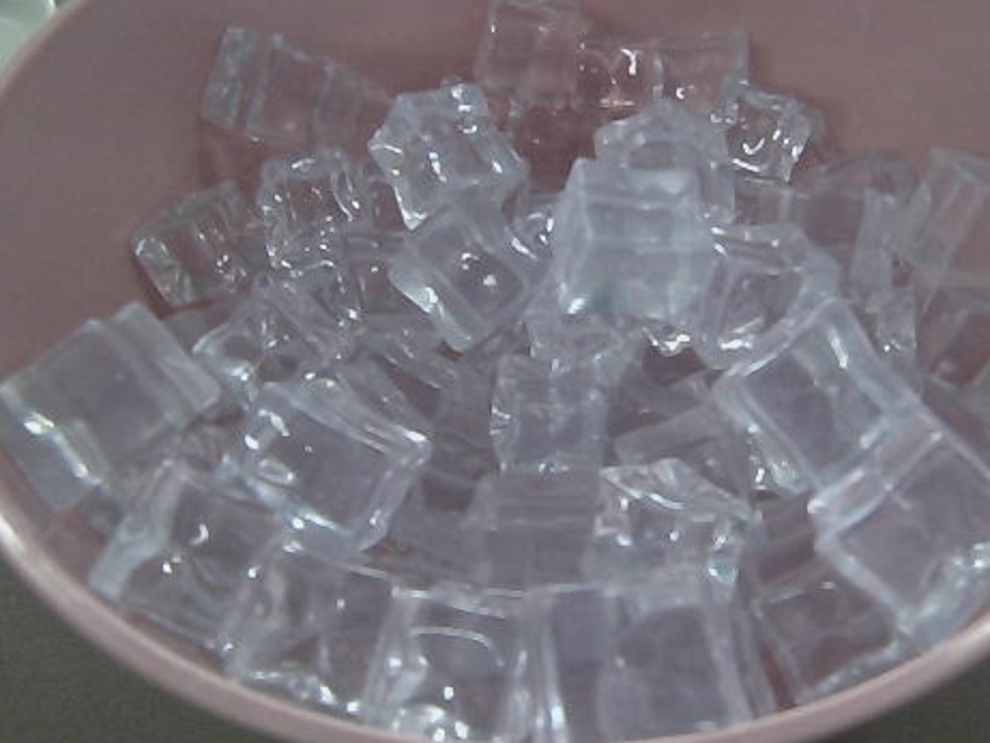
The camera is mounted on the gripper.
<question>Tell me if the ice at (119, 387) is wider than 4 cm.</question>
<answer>no</answer>
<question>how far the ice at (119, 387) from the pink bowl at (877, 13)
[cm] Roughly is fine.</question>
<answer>16 cm</answer>
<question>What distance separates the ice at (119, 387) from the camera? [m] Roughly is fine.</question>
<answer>0.15 m</answer>
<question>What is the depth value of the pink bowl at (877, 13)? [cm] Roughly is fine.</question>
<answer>21 cm</answer>
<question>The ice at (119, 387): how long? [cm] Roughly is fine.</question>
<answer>3 cm</answer>
